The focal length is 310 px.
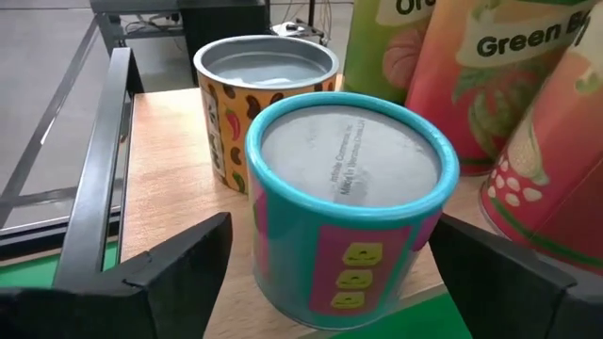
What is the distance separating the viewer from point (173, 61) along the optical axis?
8.716 ft

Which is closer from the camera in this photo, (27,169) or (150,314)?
(150,314)

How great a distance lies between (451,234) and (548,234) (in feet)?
0.20

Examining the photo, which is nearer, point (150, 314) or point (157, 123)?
point (150, 314)

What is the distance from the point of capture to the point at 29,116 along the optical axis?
1919 millimetres

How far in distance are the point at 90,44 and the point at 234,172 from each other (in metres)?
3.57

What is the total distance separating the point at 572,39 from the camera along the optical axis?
0.411ft

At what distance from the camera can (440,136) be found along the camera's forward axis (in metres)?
0.09

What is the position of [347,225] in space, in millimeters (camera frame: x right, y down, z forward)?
(10, 12, 69)

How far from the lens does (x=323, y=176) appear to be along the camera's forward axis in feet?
0.27

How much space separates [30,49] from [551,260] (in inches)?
149.21

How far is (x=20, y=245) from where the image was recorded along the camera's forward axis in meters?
0.26

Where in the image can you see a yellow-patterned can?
(264, 85)

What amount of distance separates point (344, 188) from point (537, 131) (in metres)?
0.09

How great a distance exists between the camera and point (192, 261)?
76 mm

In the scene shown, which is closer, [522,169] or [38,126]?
[522,169]

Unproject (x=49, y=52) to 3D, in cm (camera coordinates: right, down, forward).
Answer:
(-225.0, -106.2, 266.9)

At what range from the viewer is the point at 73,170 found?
1572 millimetres
